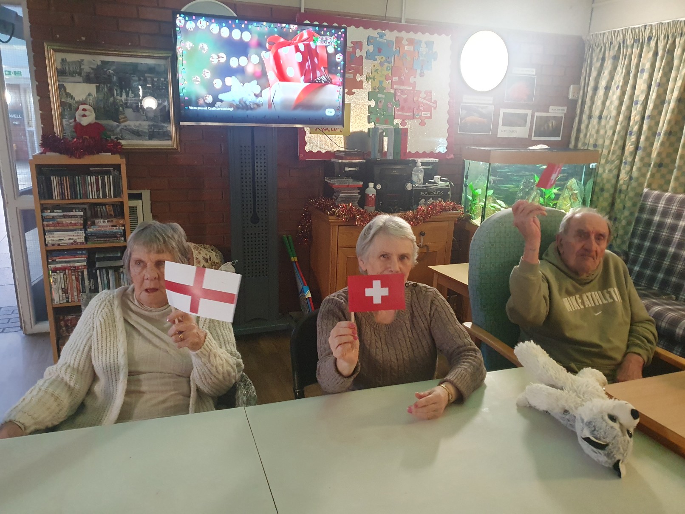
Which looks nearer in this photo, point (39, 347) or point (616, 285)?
point (616, 285)

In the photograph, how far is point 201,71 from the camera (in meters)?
2.93

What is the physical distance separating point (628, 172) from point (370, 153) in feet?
6.54

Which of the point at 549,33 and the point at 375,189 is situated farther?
the point at 549,33

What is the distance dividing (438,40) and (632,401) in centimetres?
316

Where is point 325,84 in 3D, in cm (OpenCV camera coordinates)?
(-11, -114, 320)

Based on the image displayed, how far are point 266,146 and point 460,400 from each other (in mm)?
2376

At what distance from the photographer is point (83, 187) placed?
9.26 ft

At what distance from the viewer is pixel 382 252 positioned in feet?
4.91

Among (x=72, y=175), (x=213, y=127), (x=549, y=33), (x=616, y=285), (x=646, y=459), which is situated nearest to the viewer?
(x=646, y=459)

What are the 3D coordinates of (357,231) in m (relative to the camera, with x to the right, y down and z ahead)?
(0.10, -0.17, 3.25)

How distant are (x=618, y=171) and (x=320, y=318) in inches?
131

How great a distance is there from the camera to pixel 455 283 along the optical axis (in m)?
2.76

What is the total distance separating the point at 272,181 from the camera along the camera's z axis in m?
3.27

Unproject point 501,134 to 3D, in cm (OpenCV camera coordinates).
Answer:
(135, -103, 409)

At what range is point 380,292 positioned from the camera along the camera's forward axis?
4.00ft

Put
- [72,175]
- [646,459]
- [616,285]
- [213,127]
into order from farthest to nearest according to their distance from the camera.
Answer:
[213,127]
[72,175]
[616,285]
[646,459]

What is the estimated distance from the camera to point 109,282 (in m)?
3.00

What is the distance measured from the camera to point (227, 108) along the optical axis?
3021mm

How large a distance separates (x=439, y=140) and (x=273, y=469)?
330cm

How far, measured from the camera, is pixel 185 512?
0.89m

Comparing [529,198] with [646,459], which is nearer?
[646,459]

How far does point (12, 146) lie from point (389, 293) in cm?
306
